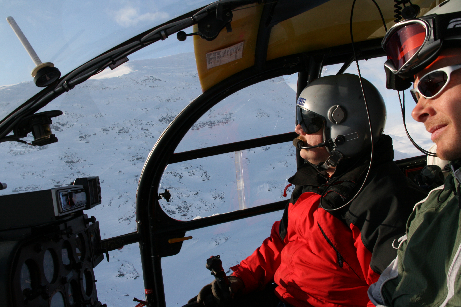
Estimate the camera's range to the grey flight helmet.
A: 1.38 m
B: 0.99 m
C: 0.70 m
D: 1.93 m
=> B
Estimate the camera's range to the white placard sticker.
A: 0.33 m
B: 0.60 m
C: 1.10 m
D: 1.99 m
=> C
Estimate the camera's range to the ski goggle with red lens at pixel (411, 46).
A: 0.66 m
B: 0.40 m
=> A
